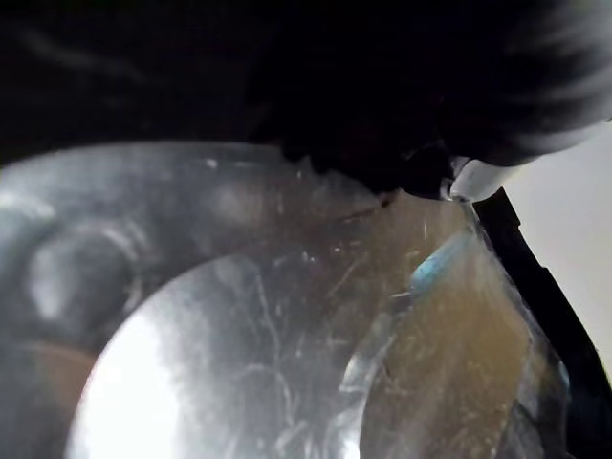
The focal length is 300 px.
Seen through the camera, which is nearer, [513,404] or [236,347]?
[236,347]

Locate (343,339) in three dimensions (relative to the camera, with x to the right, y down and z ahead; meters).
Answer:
(0.009, 0.028, 0.088)

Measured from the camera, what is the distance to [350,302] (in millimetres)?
91

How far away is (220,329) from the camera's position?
7.4 cm

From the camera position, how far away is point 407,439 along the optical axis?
0.271ft

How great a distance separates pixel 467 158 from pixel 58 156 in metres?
0.10

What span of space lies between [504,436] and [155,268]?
0.12m

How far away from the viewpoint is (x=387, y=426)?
0.08 m

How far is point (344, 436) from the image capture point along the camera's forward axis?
77 millimetres

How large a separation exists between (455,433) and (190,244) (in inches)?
3.72

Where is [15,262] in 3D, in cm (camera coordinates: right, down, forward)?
(-6.4, 0.4, 6.5)

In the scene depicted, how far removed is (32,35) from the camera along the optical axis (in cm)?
5.7

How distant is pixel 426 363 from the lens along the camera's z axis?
0.309ft

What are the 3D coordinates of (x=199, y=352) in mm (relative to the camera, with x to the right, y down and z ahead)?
(-26, 25, 70)

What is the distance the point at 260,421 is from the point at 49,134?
0.261ft

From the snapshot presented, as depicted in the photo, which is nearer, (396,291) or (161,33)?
(161,33)

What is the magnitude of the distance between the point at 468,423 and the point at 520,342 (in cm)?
4.2

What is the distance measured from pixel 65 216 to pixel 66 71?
3.0 centimetres

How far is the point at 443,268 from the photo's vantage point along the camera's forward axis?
4.28 inches

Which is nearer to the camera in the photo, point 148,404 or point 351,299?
point 148,404

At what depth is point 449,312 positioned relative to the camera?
105 millimetres
